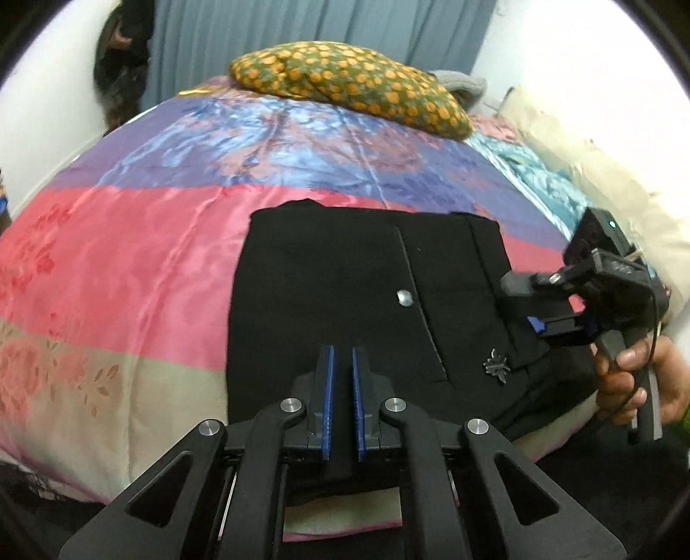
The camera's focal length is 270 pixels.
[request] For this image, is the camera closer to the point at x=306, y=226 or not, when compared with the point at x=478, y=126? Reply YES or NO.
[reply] YES.
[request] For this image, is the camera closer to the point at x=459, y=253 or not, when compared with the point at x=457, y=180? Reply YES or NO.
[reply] YES.
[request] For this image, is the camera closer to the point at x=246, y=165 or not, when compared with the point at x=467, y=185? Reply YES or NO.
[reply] YES.
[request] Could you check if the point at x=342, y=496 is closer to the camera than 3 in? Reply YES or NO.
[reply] NO.
